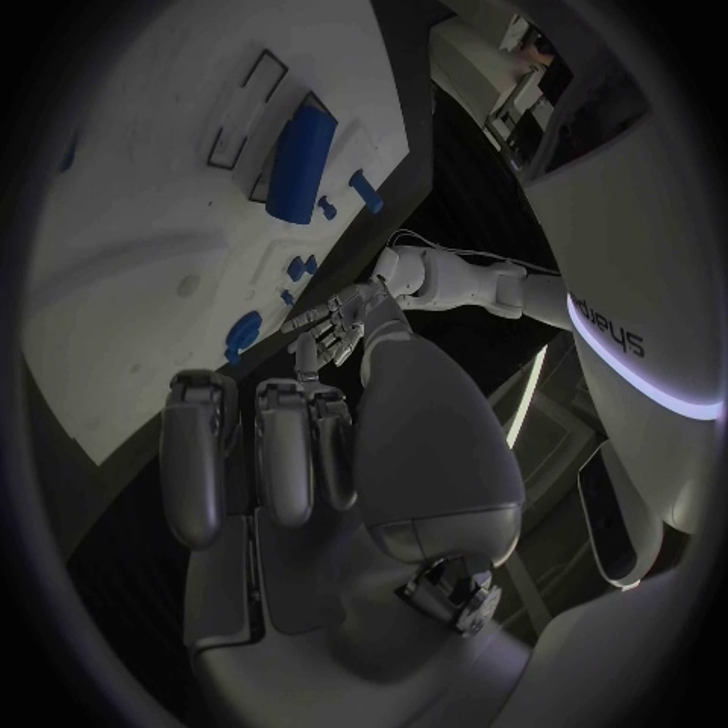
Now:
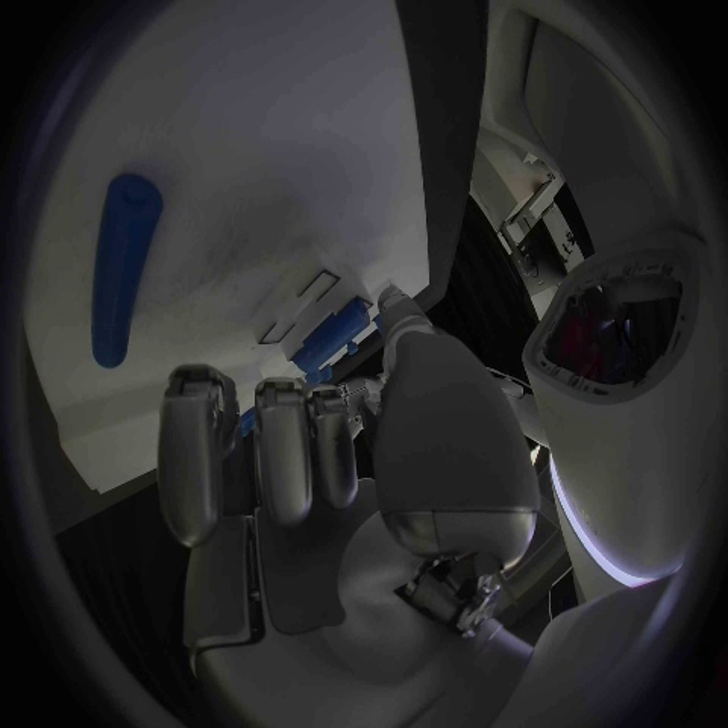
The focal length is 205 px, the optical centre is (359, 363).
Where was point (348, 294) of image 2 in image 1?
[301, 90]
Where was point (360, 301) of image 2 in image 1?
[317, 103]
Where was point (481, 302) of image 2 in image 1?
[473, 201]
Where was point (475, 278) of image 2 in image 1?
[463, 177]
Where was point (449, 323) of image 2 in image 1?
[442, 227]
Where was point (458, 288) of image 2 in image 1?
[447, 190]
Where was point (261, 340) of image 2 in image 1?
[209, 159]
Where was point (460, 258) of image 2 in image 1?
[445, 159]
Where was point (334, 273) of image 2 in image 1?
[280, 60]
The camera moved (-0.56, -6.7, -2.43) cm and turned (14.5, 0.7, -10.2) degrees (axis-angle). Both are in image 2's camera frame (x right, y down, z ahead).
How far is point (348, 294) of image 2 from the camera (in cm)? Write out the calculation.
Match in image 1: (301, 90)
Lens distortion: too large to triangulate
Estimated depth ≈ 12.6 cm
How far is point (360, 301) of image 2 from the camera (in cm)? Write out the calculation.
Match in image 1: (317, 103)
Lens distortion: too large to triangulate
Estimated depth ≈ 13.5 cm
